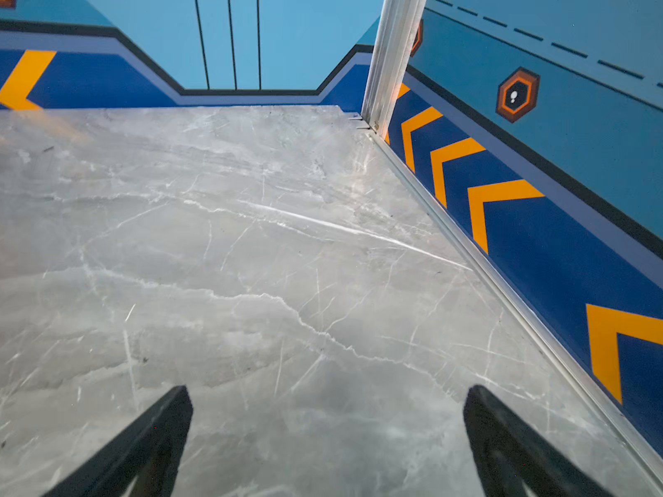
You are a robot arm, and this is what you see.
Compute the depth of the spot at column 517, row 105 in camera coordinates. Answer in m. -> 0.286 m
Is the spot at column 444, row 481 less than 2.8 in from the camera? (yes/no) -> no
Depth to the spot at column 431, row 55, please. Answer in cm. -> 37.7 cm
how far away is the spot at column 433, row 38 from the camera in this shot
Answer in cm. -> 36.9 cm
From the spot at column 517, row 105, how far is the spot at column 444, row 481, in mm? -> 315 mm
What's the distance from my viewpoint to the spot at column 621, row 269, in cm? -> 23.4 cm
